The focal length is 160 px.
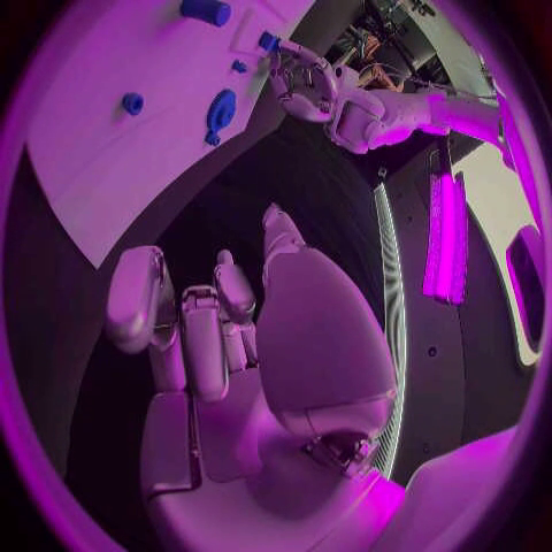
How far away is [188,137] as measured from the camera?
172 millimetres

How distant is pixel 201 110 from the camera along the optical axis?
0.514 feet

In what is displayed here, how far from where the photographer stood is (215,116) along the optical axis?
0.597 feet

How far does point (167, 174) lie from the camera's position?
0.595ft

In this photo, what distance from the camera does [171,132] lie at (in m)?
0.137

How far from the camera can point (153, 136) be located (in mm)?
114

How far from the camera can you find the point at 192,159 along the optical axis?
0.220 metres
